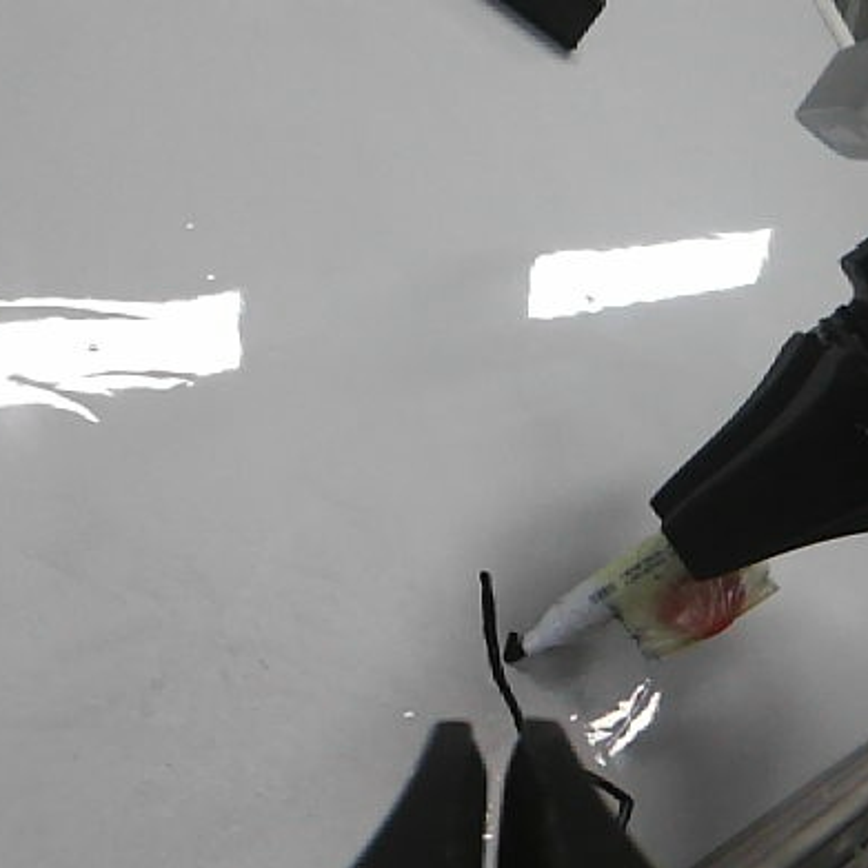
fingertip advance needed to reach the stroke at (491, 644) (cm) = 19.7
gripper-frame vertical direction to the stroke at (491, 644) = down
